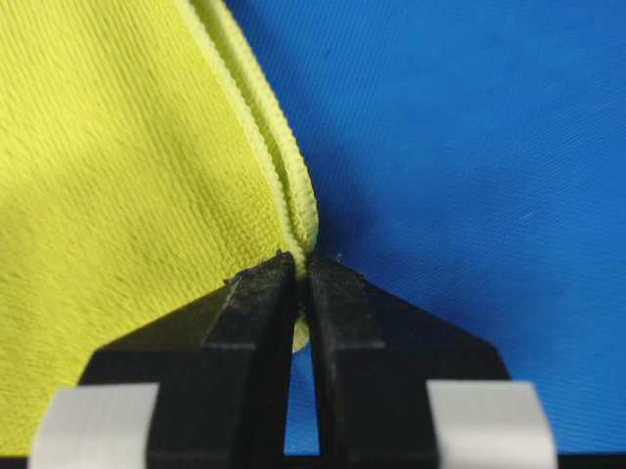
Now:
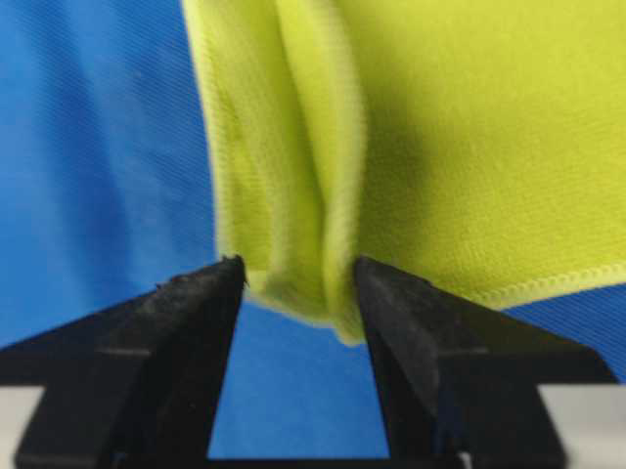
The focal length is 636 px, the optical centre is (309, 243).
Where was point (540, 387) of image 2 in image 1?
on the gripper
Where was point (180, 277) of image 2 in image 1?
on the gripper
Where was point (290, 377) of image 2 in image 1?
out of view
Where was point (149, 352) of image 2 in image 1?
on the gripper
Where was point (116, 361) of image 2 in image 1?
on the gripper
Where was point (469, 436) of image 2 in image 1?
on the gripper
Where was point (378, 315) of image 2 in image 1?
on the gripper
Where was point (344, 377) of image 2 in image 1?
out of view
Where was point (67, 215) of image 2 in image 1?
out of view
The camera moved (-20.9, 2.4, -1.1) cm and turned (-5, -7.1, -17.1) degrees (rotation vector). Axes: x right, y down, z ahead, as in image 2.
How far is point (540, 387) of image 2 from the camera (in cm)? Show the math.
In image 1: it moves with the camera, so can't triangulate
Depth ≈ 7.9 cm
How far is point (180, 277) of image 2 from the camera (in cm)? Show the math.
In image 1: it moves with the camera, so can't triangulate
Depth ≈ 12.8 cm
